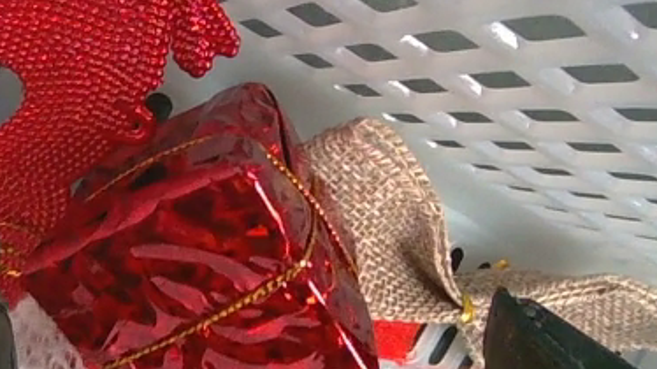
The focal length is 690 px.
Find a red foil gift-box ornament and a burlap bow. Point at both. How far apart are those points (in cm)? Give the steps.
Red foil gift-box ornament: pixel (209, 297), depth ≈ 8.3 cm
Burlap bow: pixel (366, 171), depth ≈ 11.6 cm
Difference across the image ≈ 2.7 cm
Depth difference = 11.6 − 8.3 = 3.3 cm
Total distance = √(difference across the image² + depth difference²) = √(2.7² + 3.3²) = 4.3 cm
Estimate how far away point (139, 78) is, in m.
0.093
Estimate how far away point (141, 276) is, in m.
0.082
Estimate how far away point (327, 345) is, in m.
0.086
